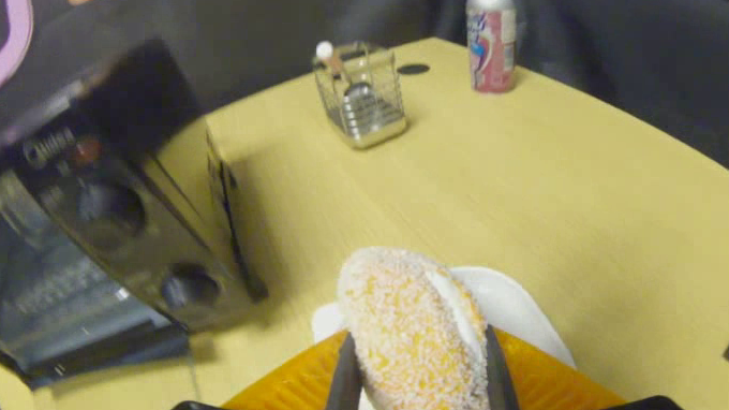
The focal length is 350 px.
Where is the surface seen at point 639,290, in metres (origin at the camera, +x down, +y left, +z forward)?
(0.073, -0.191, 0.186)

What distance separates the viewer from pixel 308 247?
278mm

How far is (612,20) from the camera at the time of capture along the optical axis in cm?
52.4

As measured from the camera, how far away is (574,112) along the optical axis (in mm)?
367

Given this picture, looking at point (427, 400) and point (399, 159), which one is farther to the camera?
point (399, 159)

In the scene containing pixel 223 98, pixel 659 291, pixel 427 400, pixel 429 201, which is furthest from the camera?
pixel 223 98

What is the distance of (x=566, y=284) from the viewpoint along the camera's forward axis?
0.679 feet

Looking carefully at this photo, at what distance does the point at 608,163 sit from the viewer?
289mm

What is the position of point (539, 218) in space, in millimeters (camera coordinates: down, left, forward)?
(13, -139, 256)

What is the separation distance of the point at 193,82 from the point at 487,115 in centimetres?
50.1

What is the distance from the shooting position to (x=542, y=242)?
0.784 feet

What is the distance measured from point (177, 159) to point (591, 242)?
301 mm

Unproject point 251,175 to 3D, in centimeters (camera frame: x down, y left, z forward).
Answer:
(-3.6, 12.5, 37.2)

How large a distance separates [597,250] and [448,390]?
7.58 inches

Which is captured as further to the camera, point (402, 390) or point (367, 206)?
point (367, 206)

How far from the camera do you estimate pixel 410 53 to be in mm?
600

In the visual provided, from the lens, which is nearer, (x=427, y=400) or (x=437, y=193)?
(x=427, y=400)

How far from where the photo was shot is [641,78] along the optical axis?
0.555 meters

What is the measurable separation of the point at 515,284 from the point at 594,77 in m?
0.767

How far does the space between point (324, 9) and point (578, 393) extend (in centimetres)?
68.5

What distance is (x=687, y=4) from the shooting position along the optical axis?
34.6cm

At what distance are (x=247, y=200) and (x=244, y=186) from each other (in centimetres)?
2.7

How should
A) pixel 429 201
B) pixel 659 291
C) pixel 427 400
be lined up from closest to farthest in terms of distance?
pixel 427 400, pixel 659 291, pixel 429 201
